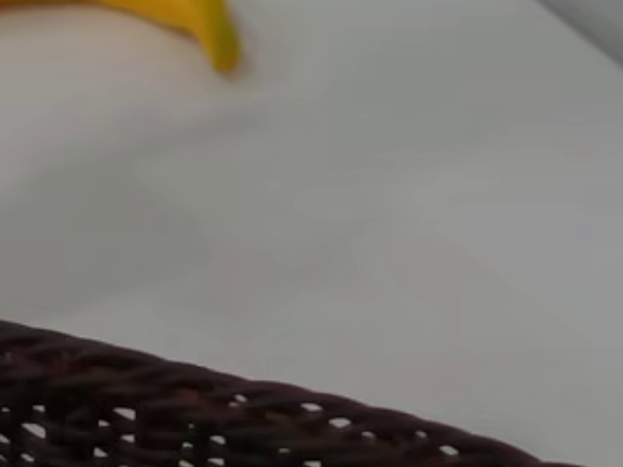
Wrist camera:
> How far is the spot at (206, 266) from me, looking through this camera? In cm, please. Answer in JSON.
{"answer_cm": 43.4}
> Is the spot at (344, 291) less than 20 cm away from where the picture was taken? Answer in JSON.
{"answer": false}
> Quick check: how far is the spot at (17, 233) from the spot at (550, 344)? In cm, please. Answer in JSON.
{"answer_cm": 18.9}
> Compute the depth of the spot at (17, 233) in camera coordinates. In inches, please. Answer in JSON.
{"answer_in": 17.4}
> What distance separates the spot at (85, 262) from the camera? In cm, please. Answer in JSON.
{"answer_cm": 43.3}
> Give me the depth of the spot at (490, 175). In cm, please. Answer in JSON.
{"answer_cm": 47.6}
